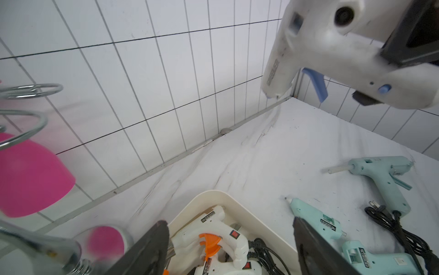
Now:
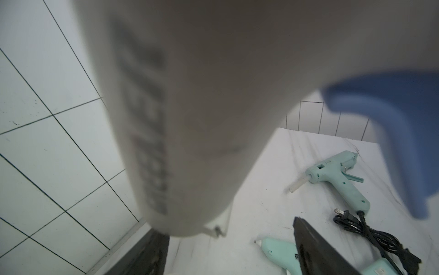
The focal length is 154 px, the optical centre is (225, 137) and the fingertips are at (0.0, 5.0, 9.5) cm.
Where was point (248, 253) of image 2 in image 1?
[276, 205]
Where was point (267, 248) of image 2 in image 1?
[296, 206]
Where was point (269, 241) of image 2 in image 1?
[298, 202]
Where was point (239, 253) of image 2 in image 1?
[268, 201]
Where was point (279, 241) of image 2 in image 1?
[307, 205]
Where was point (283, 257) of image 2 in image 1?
[309, 217]
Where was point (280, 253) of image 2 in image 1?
[308, 213]
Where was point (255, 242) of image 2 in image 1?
[285, 198]
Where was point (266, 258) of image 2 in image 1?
[292, 213]
